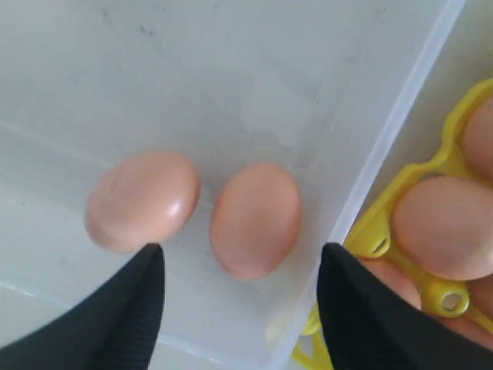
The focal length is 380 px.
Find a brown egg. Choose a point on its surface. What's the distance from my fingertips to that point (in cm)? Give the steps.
Where the fingertips would meet: pixel (243, 270), depth ≈ 12.0 cm
Brown egg: pixel (256, 223), depth ≈ 16.3 cm
Forward = object depth - fingertip depth = 16.3 - 12.0 = 4.3 cm
Right of the fingertips ≈ 0.5 cm
Down from the fingertips ≈ -0.9 cm
Total distance = √(forward² + right² + down²) = √(4.3² + 0.5² + (-0.9)²) = 4.4 cm
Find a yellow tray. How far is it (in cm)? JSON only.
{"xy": [368, 240], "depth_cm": 17.0}
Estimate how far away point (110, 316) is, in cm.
7.6
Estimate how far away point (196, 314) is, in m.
0.208
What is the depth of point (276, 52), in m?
0.184
